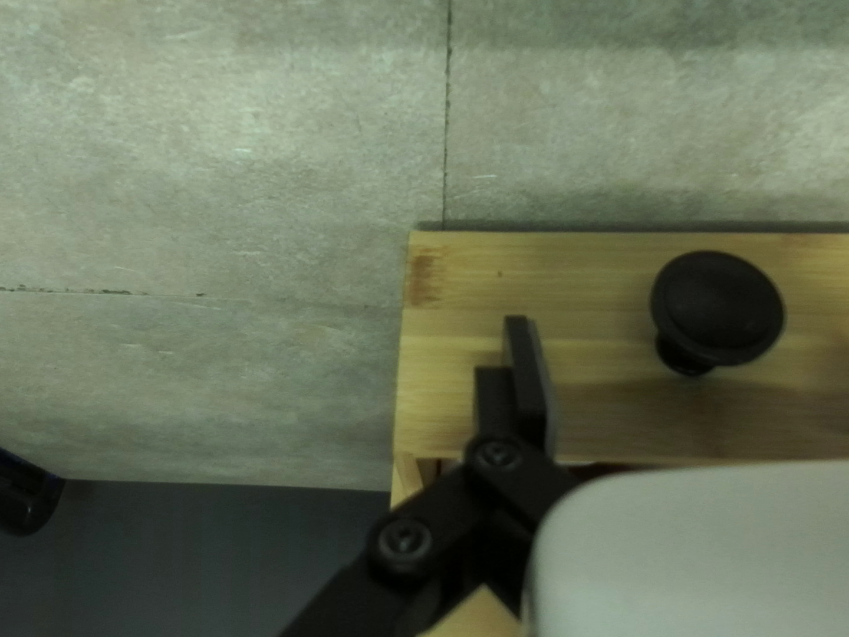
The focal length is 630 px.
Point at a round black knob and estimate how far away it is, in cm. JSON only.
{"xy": [717, 309], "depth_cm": 16.0}
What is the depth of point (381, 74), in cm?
15.2
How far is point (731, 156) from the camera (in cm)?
17.2
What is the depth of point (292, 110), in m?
0.164
